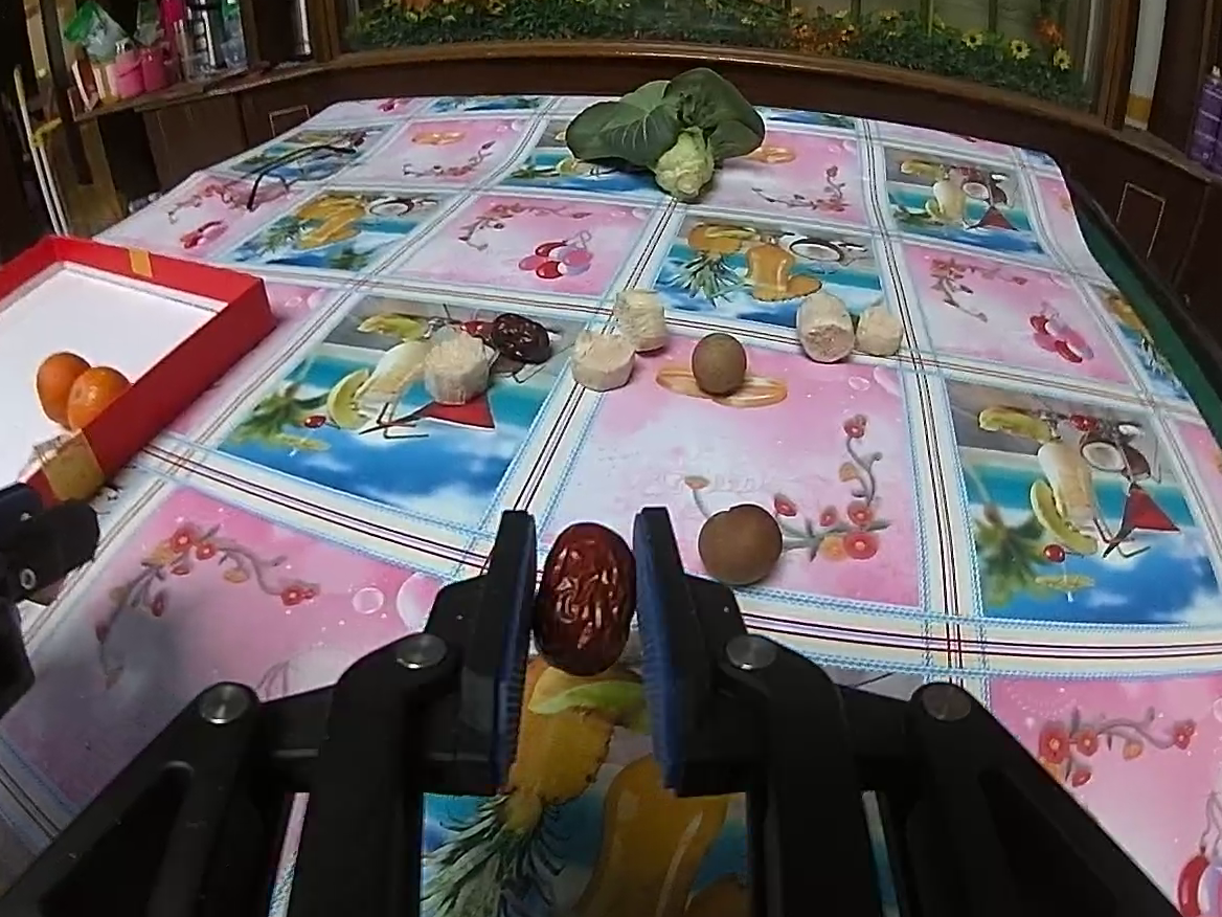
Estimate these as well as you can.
the brown round fruit near (739, 543) width (real)	25 millimeters
sensor-to-leafy green vegetable near (671, 125) distance	413 millimeters
camera-to-brown round fruit near (739, 543) distance	172 millimeters
